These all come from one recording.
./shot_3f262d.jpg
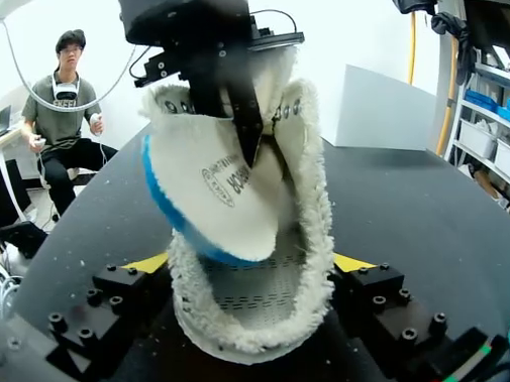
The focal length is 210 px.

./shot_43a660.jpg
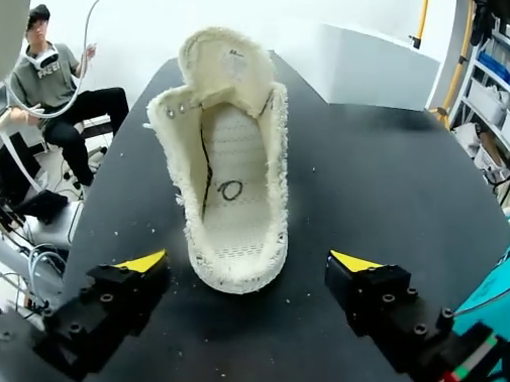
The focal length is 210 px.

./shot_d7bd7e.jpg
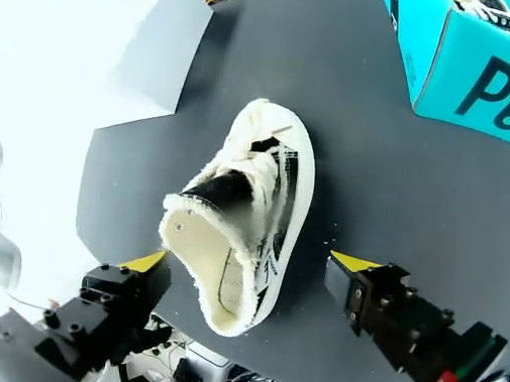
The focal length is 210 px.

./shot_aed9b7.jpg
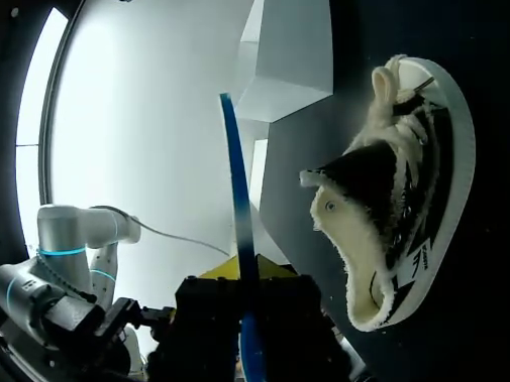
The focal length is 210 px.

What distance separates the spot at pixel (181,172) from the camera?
around 151.4 cm
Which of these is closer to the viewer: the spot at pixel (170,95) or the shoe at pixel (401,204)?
the shoe at pixel (401,204)
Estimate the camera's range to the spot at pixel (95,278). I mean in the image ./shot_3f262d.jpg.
around 6.1 cm
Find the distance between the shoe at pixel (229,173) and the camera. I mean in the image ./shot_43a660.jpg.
around 21.3 cm
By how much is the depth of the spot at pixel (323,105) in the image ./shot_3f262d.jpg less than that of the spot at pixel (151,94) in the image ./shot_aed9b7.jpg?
99.3 cm
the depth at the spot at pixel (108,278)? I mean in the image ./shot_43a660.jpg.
around 6.1 cm
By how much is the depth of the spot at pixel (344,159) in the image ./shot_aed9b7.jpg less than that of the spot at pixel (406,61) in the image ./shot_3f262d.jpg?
111.3 cm
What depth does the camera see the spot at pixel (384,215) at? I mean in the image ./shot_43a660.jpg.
around 19.4 cm
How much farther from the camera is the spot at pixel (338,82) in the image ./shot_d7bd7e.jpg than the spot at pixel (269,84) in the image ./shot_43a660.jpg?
8.5 cm
